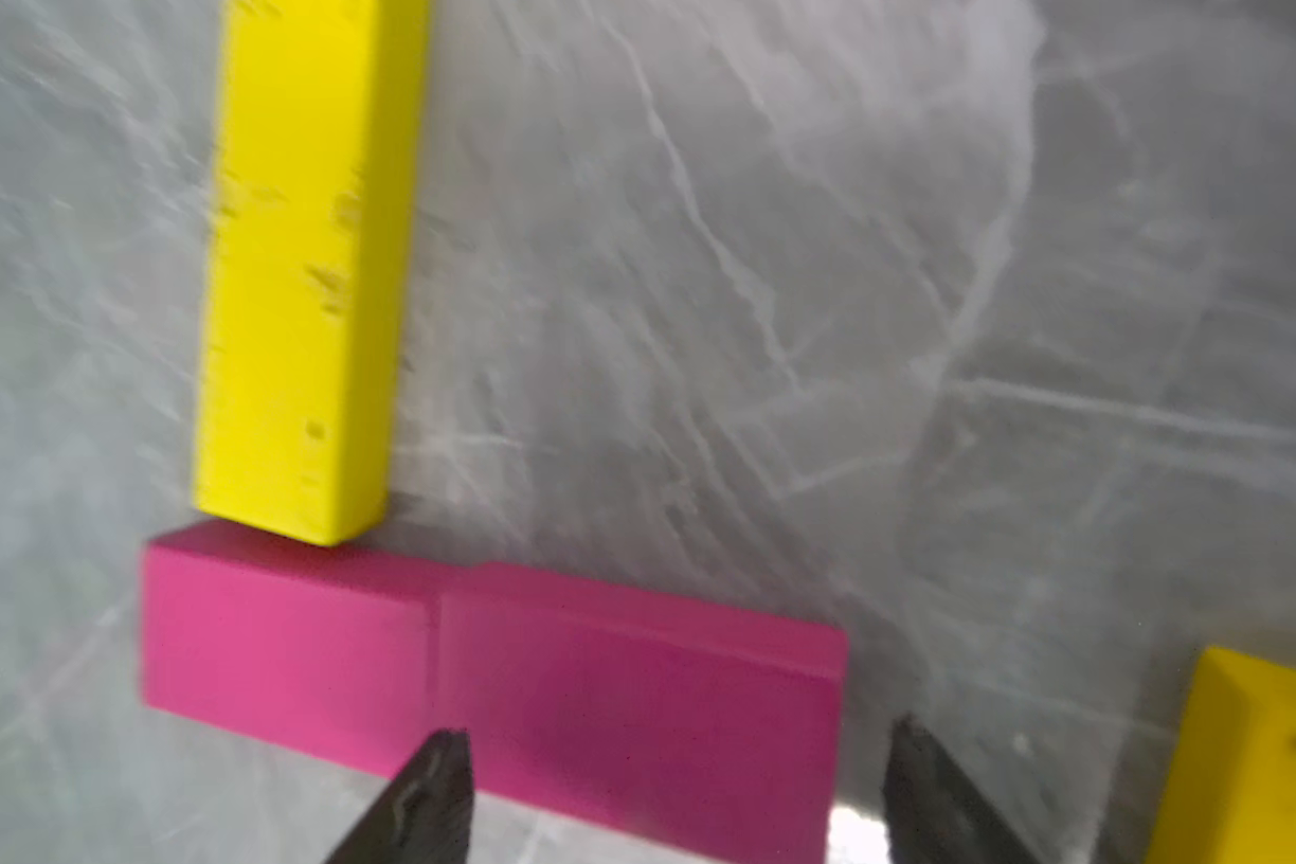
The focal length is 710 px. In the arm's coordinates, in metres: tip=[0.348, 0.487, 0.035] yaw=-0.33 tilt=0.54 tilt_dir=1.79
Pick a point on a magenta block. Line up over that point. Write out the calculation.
Magenta block: pixel (649, 713)
Spot straight below the gripper: (661, 757)
Gap right in the picture ≈ -0.002 m
Gap up in the picture ≈ 0.006 m
Picture right, in the arm's axes = (cos(yaw), sin(yaw)) = (cos(-0.33), sin(-0.33)) = (0.946, -0.324)
Picture up, in the arm's axes = (-sin(yaw), cos(yaw)) = (0.324, 0.946)
Move = gap right · picture right + gap up · picture up = -0.002 · (0.946, -0.324) + 0.006 · (0.324, 0.946) = (0.000, 0.006) m
New position = tip + move = (0.348, 0.487) + (0.000, 0.006) = (0.348, 0.493) m
Distance to move = √(0.000² + 0.006²) = 0.006 m
Already lined up (within 0.02 m)? 0.006 < 0.02, so yes
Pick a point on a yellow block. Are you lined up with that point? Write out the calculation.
Yellow block: pixel (324, 24)
Spot straight below the gripper: (661, 757)
Gap right in the picture ≈ -0.054 m
Gap up in the picture ≈ 0.099 m
Picture right, in the arm's axes = (cos(yaw), sin(yaw)) = (cos(-0.33), sin(-0.33)) = (0.946, -0.324)
Picture up, in the arm's axes = (-sin(yaw), cos(yaw)) = (0.324, 0.946)
Move = gap right · picture right + gap up · picture up = -0.054 · (0.946, -0.324) + 0.099 · (0.324, 0.946) = (-0.019, 0.111) m
New position = tip + move = (0.348, 0.487) + (-0.019, 0.111) = (0.329, 0.598) m
Distance to move = √((-0.019)² + 0.111²) = 0.113 m
Lined up (within 0.02 m)? 0.113 ≥ 0.02, so no
